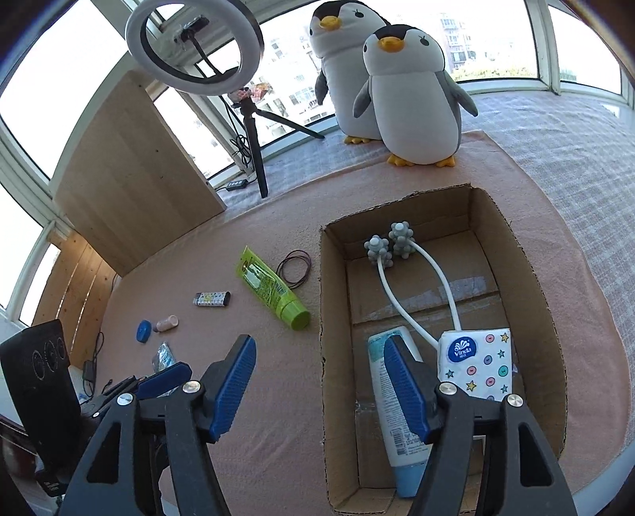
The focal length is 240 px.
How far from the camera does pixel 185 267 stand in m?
0.462

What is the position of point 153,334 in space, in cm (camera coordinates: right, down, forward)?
(-33.5, 11.9, 40.4)

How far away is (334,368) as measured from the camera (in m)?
0.183

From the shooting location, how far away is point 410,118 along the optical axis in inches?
9.73

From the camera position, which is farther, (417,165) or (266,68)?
(266,68)

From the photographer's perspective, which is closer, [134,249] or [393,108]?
[393,108]

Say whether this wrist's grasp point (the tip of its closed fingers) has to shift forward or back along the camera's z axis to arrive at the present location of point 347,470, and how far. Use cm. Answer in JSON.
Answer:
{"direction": "forward", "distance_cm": 1.9}

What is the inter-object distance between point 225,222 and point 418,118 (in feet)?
1.313

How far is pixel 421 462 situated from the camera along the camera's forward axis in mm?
125

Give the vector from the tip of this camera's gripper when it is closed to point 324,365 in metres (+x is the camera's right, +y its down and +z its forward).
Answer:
(0.003, 0.030, 0.043)

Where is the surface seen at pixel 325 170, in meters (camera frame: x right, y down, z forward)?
(0.012, -0.189, 0.414)

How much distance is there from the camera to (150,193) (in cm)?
45.6

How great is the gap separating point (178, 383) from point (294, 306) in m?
0.144

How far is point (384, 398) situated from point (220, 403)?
0.455ft

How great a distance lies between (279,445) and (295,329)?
130 mm

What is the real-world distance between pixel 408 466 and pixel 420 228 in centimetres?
22.2

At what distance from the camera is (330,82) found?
1.091ft

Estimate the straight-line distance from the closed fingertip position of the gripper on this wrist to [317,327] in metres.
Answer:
0.136

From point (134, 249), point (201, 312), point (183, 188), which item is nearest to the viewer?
point (201, 312)

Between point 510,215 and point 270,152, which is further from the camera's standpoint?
point 270,152

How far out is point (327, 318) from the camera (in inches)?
7.86

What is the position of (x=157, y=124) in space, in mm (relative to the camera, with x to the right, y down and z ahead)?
(-321, -302, 340)

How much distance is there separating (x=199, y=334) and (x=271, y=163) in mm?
406

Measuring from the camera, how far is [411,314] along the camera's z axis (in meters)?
0.221

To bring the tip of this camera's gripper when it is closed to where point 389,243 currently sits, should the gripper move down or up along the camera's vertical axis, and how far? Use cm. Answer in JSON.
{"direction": "up", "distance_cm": 7.0}

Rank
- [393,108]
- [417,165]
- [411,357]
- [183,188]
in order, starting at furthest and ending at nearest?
[183,188]
[417,165]
[393,108]
[411,357]

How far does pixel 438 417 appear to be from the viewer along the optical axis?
6.2cm
